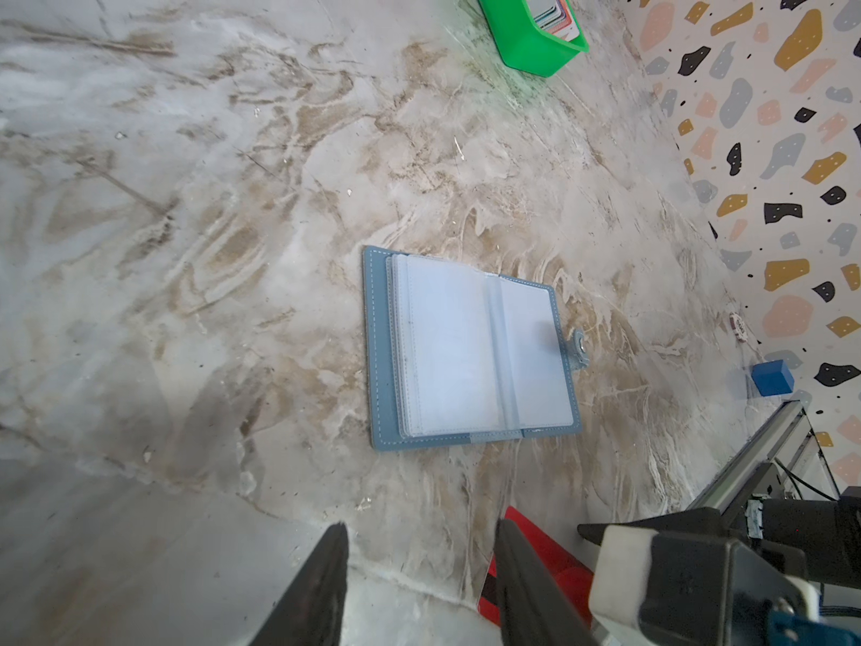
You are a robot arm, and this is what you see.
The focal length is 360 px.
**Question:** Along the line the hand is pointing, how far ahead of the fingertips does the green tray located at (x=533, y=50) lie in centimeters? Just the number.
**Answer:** 34

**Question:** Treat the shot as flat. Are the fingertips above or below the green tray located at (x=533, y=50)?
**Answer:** below

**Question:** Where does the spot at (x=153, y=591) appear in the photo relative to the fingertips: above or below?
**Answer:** below

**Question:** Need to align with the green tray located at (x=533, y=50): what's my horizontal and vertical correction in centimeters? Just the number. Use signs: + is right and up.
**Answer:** (+10, +16)

